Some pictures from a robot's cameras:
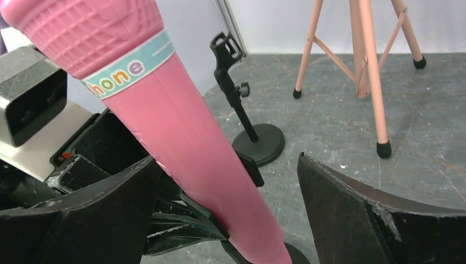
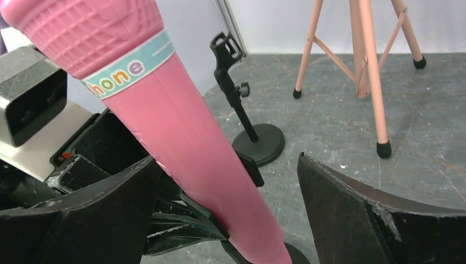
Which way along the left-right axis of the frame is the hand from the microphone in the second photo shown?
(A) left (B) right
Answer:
B
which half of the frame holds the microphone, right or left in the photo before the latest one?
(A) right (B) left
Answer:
B
